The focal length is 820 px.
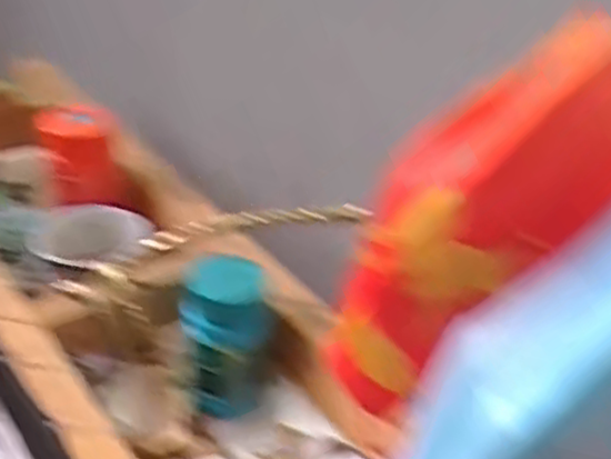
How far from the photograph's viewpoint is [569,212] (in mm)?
251

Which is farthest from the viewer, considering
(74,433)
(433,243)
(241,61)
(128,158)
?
(128,158)

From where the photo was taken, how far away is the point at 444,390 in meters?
0.28

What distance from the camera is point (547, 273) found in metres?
0.26

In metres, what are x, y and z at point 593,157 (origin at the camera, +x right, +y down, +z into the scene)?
(0.083, -0.021, 0.234)

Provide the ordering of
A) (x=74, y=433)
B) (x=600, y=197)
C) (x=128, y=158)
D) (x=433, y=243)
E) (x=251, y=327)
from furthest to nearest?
(x=128, y=158)
(x=251, y=327)
(x=74, y=433)
(x=433, y=243)
(x=600, y=197)

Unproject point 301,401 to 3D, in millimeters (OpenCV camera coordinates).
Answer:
(-2, 102, 485)

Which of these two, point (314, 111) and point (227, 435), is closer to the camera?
point (227, 435)

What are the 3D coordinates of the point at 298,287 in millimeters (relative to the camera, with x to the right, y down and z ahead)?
(-5, 37, 526)

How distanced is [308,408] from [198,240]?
118 mm

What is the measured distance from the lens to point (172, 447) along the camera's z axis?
454 millimetres

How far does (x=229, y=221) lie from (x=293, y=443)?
0.431 feet

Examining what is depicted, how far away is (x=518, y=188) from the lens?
24.7cm

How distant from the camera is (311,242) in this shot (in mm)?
492

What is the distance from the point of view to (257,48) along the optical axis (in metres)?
0.52

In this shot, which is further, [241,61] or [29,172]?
[29,172]

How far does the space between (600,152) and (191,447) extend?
0.984 feet

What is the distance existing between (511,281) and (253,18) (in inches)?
10.67

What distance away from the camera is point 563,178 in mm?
242

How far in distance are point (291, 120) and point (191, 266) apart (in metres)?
0.22

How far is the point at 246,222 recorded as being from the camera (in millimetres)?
472

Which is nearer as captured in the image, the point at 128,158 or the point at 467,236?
the point at 467,236

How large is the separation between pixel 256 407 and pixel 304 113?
10.66 inches
